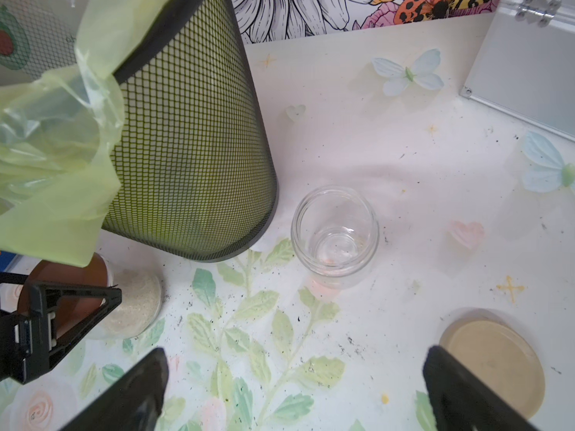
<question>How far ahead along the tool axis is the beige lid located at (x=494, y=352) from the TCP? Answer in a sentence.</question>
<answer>In the pointing direction, the distance still to close between the jaws and the beige lid located at (x=494, y=352) is 10.6 cm.</answer>
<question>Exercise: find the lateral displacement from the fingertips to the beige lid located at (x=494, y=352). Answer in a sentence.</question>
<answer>The lateral move that lines the hand up with the beige lid located at (x=494, y=352) is 19.1 cm to the right.</answer>
